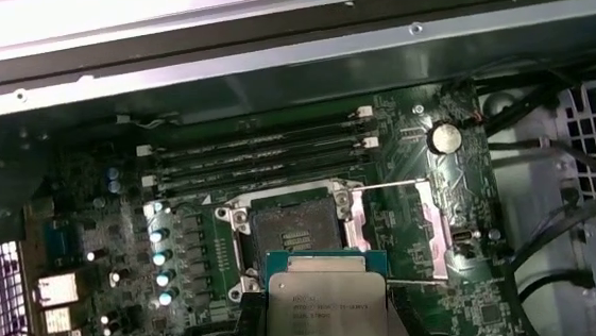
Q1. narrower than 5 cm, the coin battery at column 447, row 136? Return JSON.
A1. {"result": true}

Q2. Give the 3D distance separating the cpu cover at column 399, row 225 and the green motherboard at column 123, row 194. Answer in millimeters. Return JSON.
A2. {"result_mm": 191}

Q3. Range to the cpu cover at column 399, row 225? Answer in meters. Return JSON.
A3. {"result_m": 0.289}

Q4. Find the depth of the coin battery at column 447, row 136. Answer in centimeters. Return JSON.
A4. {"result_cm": 28.9}

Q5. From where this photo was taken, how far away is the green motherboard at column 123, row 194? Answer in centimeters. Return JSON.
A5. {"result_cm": 28.8}

